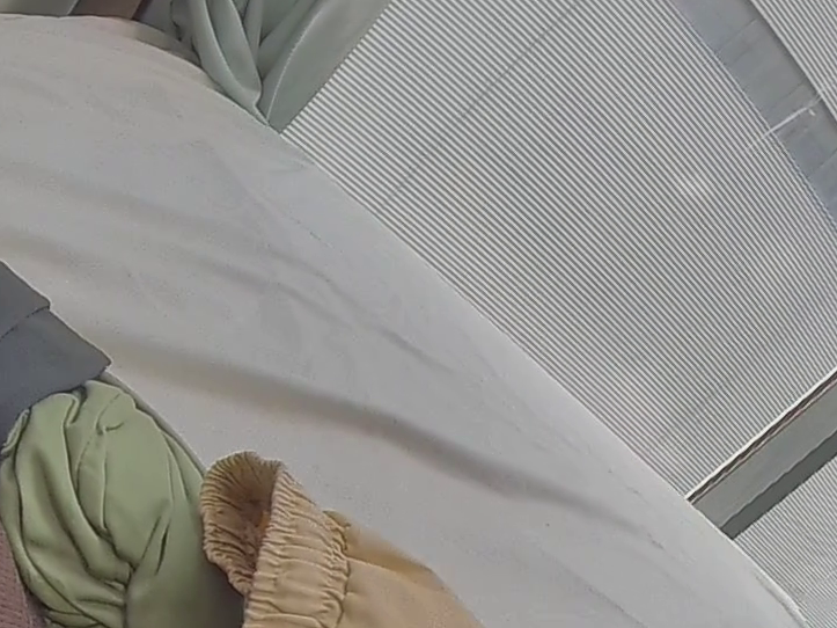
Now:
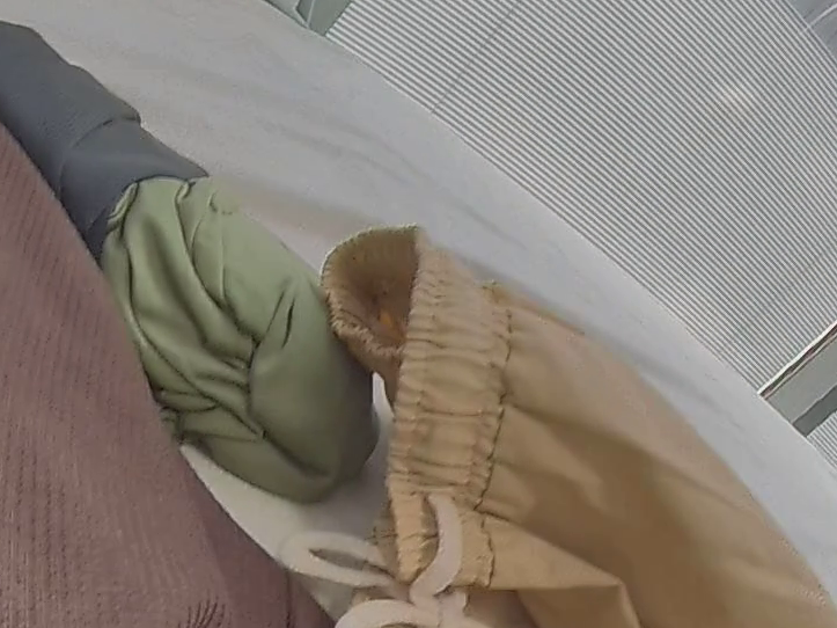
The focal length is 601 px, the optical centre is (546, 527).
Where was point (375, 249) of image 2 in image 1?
[249, 469]
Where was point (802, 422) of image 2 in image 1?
[738, 519]
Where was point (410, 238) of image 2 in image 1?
[274, 471]
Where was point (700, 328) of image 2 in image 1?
[632, 433]
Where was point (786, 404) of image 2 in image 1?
[722, 503]
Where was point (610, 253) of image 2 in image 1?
[547, 358]
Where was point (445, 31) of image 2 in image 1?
[398, 136]
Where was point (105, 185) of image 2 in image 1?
[0, 415]
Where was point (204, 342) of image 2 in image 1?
[86, 567]
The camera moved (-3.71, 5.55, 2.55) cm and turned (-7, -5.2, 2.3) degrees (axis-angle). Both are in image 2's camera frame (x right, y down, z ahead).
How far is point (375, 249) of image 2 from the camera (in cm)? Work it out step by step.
Same point in image 1: (249, 469)
Lens distortion: too large to triangulate
Estimated depth ≈ 19.5 cm
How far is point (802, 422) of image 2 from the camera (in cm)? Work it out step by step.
Same point in image 1: (738, 519)
Lens distortion: too large to triangulate
Estimated depth ≈ 139.5 cm
